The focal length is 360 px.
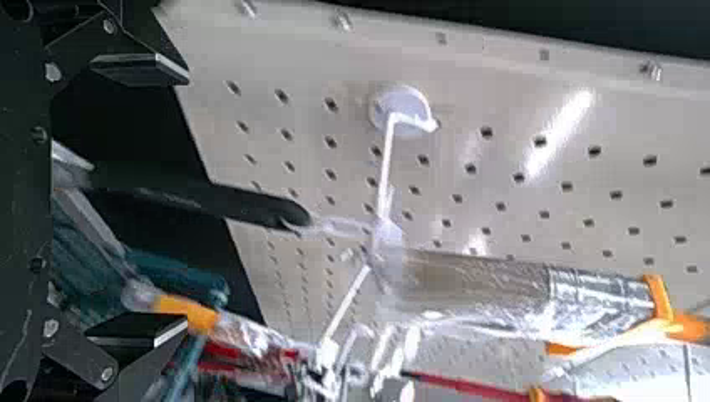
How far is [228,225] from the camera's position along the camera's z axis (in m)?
0.332

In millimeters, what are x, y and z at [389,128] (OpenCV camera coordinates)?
(18, -37, 189)

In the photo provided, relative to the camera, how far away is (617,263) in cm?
26.4

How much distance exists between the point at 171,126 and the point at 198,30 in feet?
0.335

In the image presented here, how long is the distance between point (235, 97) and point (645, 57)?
21.7cm

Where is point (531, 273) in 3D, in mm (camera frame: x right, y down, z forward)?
(64, 27, 130)

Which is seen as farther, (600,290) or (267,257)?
(267,257)

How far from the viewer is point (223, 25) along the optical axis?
0.593 feet

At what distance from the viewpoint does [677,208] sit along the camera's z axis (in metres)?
0.212

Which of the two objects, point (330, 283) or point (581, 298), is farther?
point (330, 283)

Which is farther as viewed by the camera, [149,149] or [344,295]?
[344,295]

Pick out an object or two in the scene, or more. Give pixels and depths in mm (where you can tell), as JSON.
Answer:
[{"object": "crinkled clear wrap", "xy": [503, 285]}, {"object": "black-handled wrench", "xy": [210, 203], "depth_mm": 150}]

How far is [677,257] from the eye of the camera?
0.246 m

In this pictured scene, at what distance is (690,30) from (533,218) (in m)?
0.124

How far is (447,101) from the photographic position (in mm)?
187

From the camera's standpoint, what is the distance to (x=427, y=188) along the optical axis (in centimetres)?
24.2

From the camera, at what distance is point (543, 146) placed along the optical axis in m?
0.197

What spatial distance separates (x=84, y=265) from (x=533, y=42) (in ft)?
1.528
